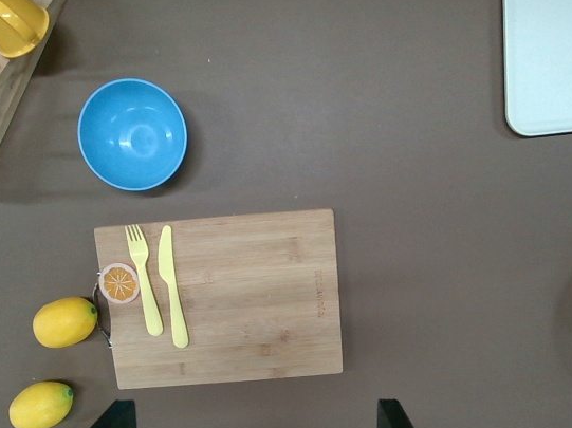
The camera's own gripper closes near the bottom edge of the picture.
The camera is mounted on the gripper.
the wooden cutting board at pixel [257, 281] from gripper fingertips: 41.0 cm
